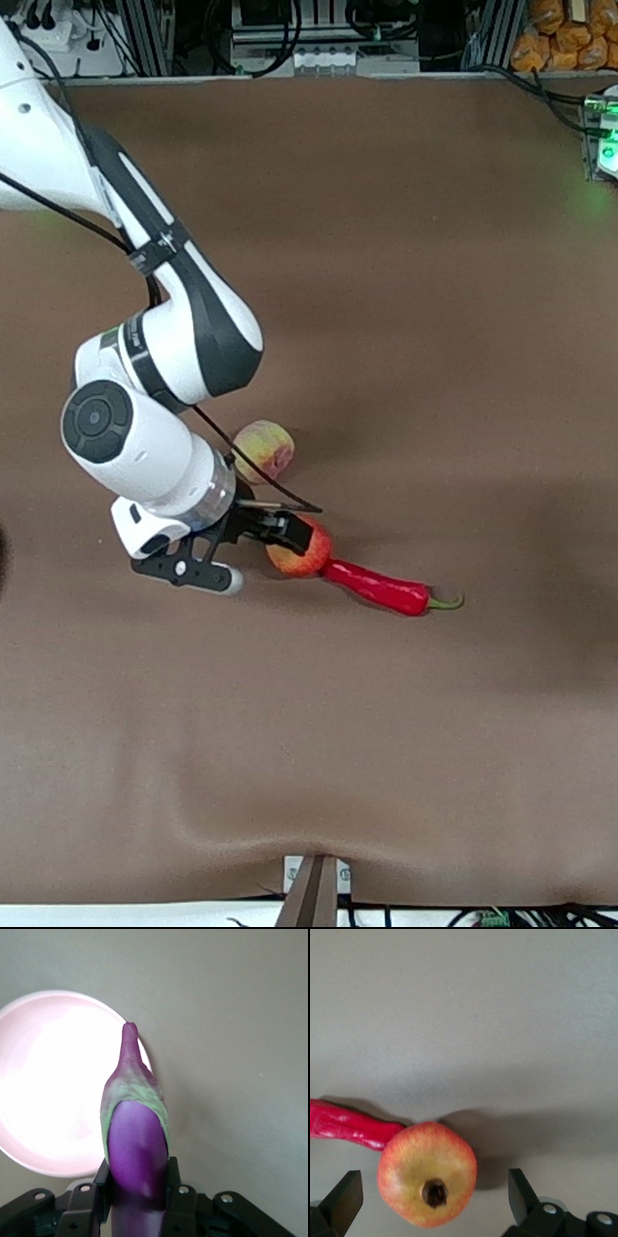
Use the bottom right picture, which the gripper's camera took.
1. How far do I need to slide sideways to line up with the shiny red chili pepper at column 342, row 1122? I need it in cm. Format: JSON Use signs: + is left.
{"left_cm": 8.9}
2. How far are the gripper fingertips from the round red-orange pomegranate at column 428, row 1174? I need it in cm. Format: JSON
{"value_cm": 0.5}
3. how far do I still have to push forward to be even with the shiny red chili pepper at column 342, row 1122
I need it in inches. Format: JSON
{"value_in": 2.6}
